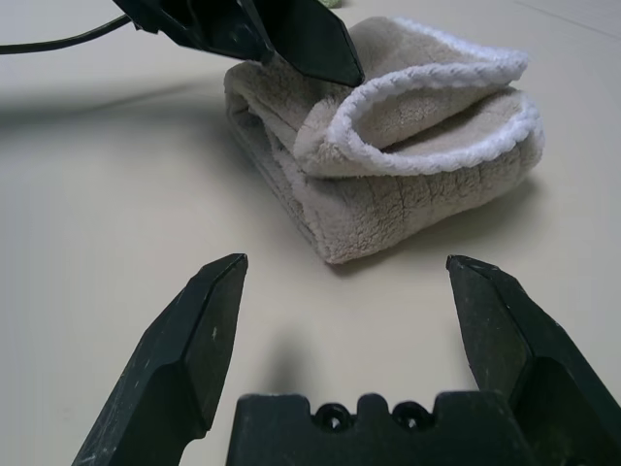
the towel at (408, 185) range from camera - 6.3in
the spot at (484, 193) z distance from camera - 6.7in
more remote of the spot at (123, 113) and the spot at (47, 340) - The spot at (123, 113)
depth reading for the spot at (389, 315) - 5.9in
depth reading for the spot at (339, 38) - 6.6in
